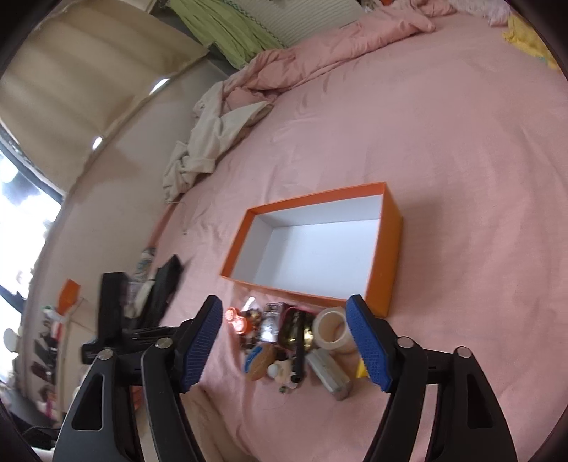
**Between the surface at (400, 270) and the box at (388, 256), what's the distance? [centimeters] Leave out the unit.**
3.0

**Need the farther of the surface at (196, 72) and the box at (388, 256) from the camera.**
surface at (196, 72)

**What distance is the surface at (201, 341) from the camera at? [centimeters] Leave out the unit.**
7.6

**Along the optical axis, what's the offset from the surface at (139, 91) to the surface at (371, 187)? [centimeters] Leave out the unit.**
-68.9

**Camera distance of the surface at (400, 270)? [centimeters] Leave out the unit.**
20.7

